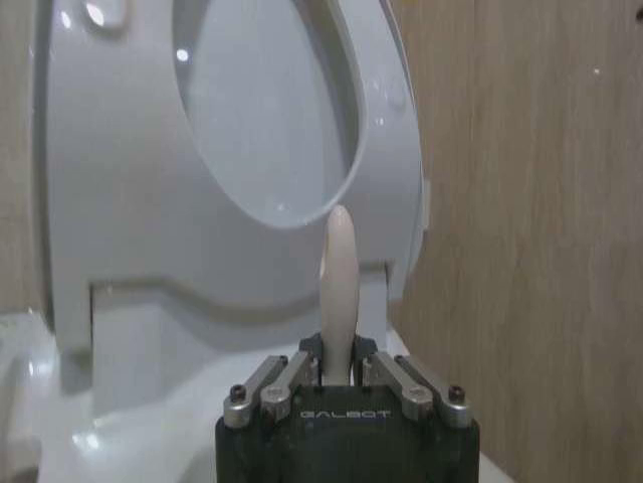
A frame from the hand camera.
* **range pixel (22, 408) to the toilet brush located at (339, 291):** 0.234 metres
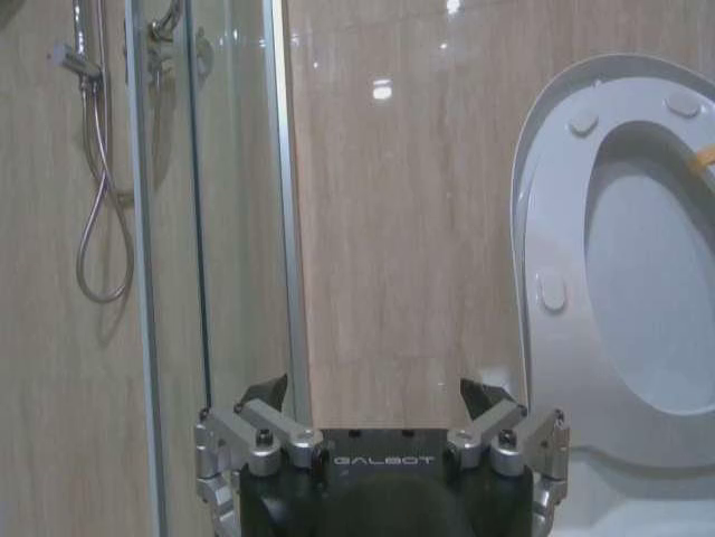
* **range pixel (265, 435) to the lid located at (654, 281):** 0.632 metres
